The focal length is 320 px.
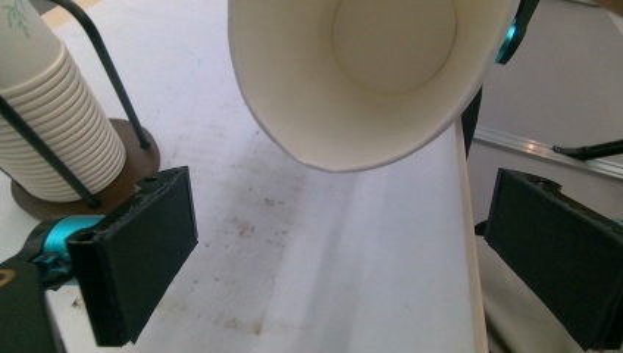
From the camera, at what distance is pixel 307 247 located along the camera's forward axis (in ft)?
0.80

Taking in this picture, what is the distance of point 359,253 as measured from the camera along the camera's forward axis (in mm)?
244

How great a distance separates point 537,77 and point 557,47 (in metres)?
0.34

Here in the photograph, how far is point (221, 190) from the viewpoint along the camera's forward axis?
26.9 cm

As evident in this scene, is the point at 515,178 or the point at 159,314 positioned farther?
the point at 159,314

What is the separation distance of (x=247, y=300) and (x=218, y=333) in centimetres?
2.6

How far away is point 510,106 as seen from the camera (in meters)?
1.16

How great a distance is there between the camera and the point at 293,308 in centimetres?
21.5

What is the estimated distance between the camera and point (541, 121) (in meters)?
1.12

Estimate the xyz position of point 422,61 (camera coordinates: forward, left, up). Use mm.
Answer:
(130, -45, 47)

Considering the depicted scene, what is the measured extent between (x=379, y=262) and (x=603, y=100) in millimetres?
1506

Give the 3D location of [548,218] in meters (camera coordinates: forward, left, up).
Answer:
(0.071, -0.053, -0.009)

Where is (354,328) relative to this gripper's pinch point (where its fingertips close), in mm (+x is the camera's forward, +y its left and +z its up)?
(96, -19, -93)

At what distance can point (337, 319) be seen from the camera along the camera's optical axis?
21.2 cm

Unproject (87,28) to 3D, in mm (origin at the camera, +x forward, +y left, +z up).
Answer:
(194, 137, 91)

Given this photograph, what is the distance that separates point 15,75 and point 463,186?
1.076 feet

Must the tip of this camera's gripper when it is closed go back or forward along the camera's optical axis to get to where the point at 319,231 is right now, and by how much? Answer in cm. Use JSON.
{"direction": "forward", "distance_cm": 13.9}

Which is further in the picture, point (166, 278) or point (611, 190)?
point (611, 190)

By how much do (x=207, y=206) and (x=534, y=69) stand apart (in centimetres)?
155.9

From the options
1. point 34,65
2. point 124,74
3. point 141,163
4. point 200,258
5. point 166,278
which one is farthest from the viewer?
point 124,74

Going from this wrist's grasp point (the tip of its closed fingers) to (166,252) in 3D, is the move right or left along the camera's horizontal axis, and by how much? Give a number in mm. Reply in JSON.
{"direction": "left", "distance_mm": 45}

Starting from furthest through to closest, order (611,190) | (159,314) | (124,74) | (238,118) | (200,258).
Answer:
1. (611,190)
2. (124,74)
3. (238,118)
4. (200,258)
5. (159,314)

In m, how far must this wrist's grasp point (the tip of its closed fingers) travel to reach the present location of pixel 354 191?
0.17

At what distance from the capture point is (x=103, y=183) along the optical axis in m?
0.24

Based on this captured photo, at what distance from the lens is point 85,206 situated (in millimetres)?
236

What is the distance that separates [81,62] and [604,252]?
0.46m
